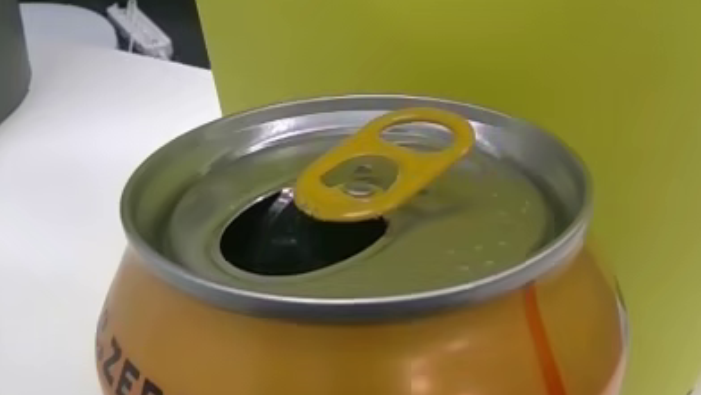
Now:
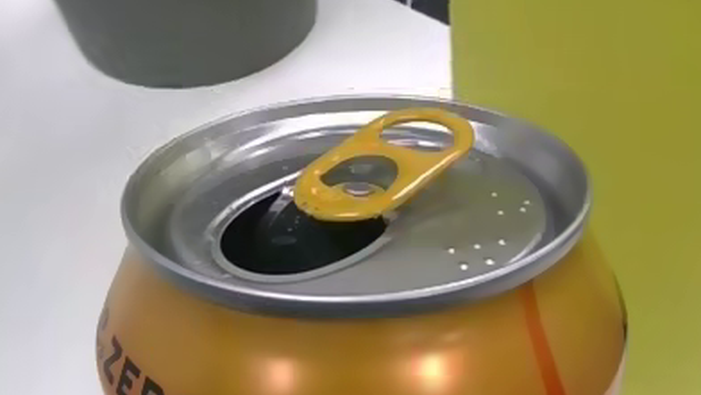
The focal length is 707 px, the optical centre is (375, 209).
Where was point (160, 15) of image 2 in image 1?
out of view
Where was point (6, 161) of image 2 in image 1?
out of view
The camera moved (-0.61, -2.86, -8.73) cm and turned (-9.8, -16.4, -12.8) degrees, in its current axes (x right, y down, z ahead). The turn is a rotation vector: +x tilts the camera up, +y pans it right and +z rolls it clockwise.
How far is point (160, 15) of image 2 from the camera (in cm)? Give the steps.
In image 1: out of view, so can't triangulate
Estimated depth ≈ 37.9 cm
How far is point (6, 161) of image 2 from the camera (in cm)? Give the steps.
In image 1: out of view, so can't triangulate
Estimated depth ≈ 37.4 cm
